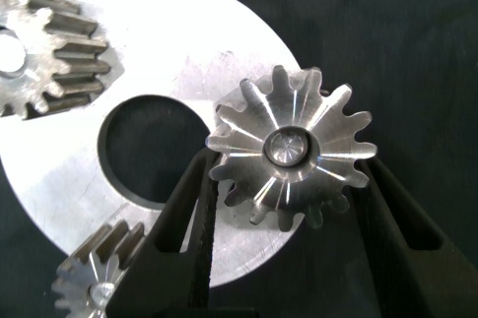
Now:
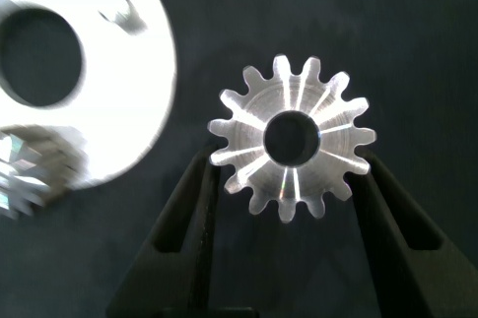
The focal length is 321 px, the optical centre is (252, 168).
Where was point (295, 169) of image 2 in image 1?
moved
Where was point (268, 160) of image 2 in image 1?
moved
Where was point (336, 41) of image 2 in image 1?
out of view
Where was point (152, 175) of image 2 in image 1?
[251, 286]
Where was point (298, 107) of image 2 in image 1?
moved
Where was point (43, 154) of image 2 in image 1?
hidden
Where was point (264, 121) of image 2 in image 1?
moved
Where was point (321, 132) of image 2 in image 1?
moved
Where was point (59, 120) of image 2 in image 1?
hidden
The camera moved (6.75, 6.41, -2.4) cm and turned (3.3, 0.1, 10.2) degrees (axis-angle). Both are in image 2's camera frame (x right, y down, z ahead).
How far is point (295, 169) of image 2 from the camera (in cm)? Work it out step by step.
In image 1: it moved, so can't triangulate
Estimated depth ≈ 9.6 cm
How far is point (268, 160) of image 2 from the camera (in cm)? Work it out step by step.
In image 1: it moved, so can't triangulate
Estimated depth ≈ 9.6 cm
